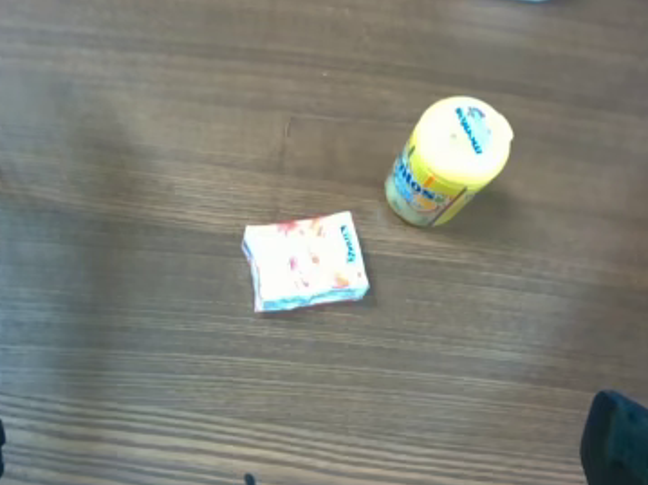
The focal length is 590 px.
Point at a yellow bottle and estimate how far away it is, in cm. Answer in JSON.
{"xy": [453, 159], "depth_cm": 34.3}
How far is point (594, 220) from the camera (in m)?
0.444
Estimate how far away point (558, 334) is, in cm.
40.4
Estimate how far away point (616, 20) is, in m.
0.529
